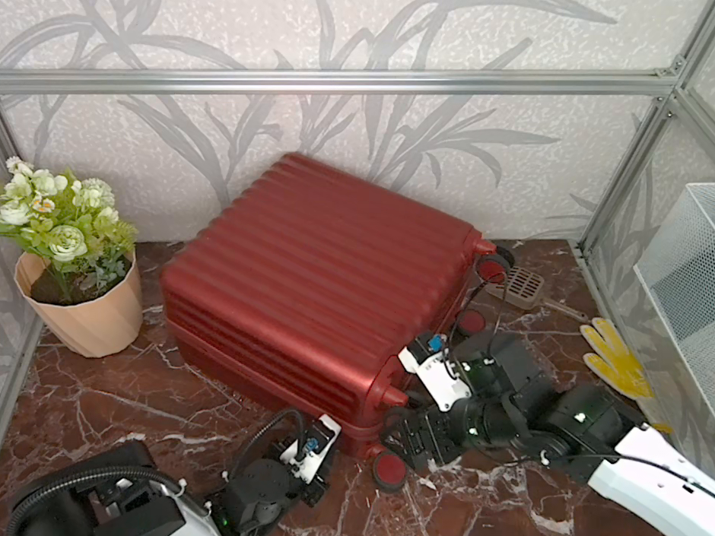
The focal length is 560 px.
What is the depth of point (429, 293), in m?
0.84
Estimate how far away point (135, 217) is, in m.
1.22
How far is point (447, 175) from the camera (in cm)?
114.7
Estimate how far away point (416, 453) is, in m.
0.65
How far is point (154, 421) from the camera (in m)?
0.97
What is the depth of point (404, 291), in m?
0.83
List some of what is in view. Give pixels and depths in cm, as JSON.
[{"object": "white flowers green plant", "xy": [87, 243], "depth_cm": 87.2}]
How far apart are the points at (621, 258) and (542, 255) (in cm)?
15.1
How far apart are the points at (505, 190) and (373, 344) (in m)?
0.60
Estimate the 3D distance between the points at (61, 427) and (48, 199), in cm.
38.9
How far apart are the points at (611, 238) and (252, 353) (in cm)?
85.6
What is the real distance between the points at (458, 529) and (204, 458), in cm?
41.3
